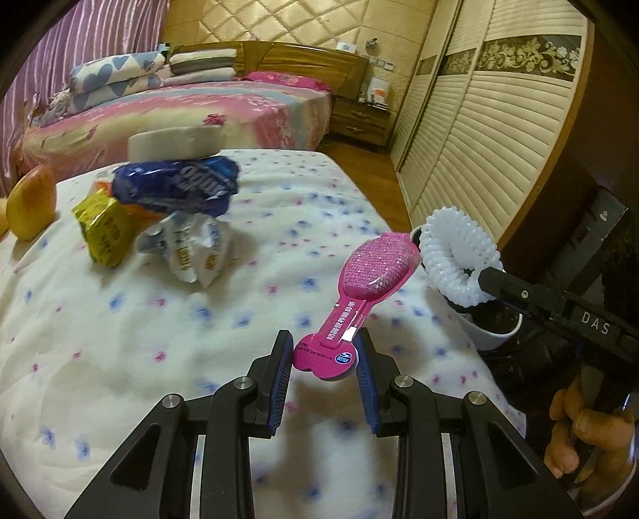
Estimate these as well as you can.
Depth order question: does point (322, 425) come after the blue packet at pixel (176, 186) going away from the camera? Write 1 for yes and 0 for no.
0

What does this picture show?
A black gripper is at a pink object with a long handle, above a white cloth with blue and pink spots in a bedroom.

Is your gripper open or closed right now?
Partly closed, around a pink object

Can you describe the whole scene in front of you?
My gripper is over a surface covered with a spotted white cloth, with a pink handled object between its jaws and a few colourful packets and a piece of fruit to the left. On the right, a hand holds a black device marked DADA, with a white coiled item near it. Behind are a bed with folded bedding, a wooden nightstand and a cream wardrobe.

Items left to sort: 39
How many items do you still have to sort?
39 items

